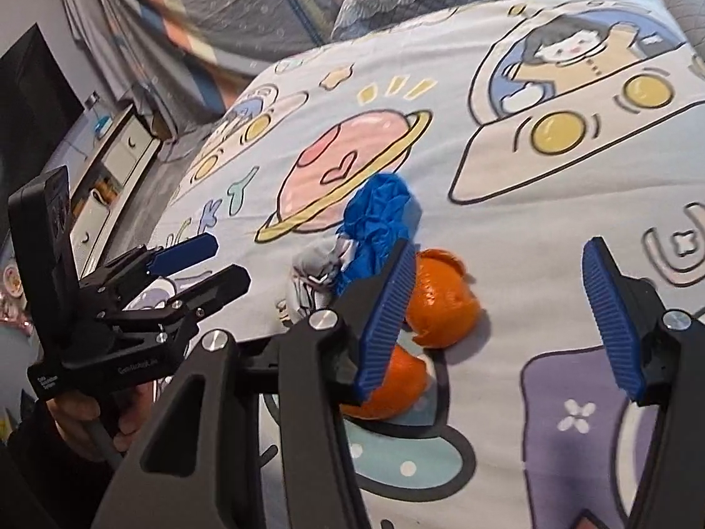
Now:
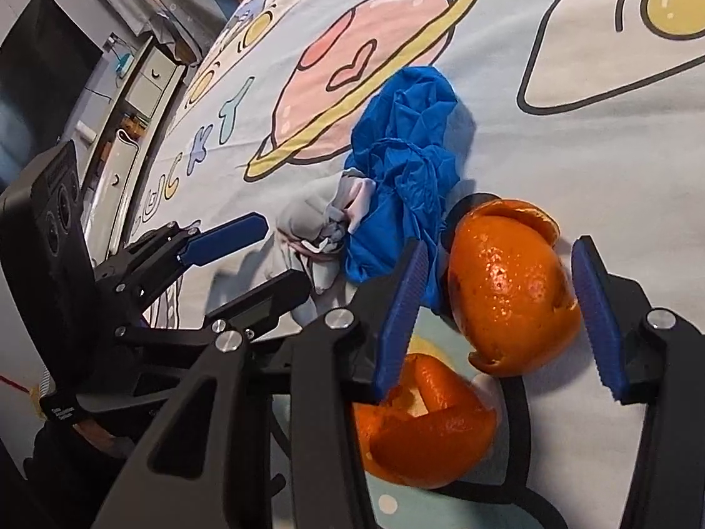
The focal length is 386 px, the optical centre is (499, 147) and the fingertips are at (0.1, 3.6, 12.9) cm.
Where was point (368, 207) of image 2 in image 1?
[354, 256]
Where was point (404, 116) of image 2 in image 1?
[378, 203]
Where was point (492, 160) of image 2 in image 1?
[431, 232]
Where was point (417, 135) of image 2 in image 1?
[386, 214]
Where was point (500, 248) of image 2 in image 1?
[430, 274]
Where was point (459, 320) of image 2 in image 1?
[408, 316]
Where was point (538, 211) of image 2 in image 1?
[454, 256]
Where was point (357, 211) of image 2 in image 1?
[347, 258]
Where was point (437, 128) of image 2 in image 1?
[398, 211]
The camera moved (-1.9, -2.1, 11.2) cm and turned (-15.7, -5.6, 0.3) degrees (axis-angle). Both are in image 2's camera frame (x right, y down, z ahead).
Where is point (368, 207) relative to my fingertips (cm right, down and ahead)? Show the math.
Same point in image 1: (354, 256)
Lens distortion: too large to triangulate
Estimated depth ≈ 16.5 cm
Right of the camera ≈ -5.9 cm
Down from the camera ≈ 2.7 cm
From the fingertips = (right, down, depth) - fingertips = (-5.9, 2.7, 16.5) - (0.1, 3.6, 12.9) = (-6.0, -0.9, 3.6) cm
Is that point where the fingertips would close? no
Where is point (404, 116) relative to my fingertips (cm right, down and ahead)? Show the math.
Same point in image 1: (378, 203)
Lens distortion: too large to triangulate
Estimated depth ≈ 17.0 cm
Right of the camera = (x - centre x) · depth / focal length = (404 - 499) · 17.0 / 386 = -4.2 cm
Down from the camera = (y - centre y) · depth / focal length = (116 - 147) · 17.0 / 386 = -1.4 cm
From the fingertips = (right, down, depth) - fingertips = (-4.2, -1.4, 17.0) - (0.1, 3.6, 12.9) = (-4.3, -5.0, 4.1) cm
Is that point where the fingertips would close? no
